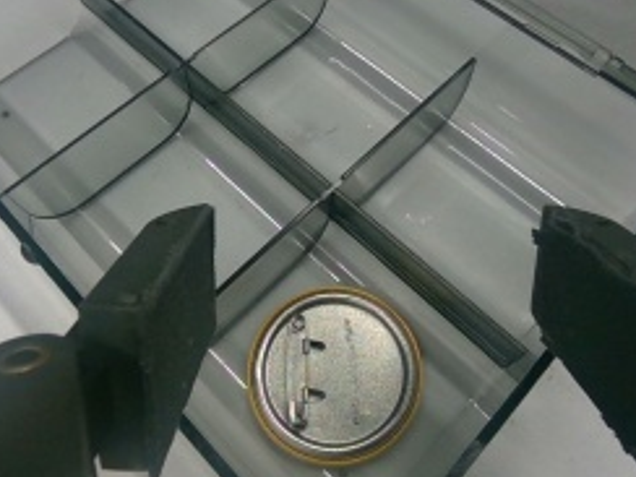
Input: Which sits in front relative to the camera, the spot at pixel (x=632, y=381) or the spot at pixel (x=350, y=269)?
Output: the spot at pixel (x=632, y=381)
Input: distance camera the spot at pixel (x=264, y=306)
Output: 15.4 cm
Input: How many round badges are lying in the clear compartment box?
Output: There is one round badge in the box.
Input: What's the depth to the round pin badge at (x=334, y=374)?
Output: 14.3 cm
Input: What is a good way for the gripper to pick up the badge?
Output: Grip it gently by its outer rim.
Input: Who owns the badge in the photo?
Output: I can't tell from the photo who owns the badge.
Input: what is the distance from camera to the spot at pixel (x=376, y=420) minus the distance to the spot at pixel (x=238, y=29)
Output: -2.8 cm
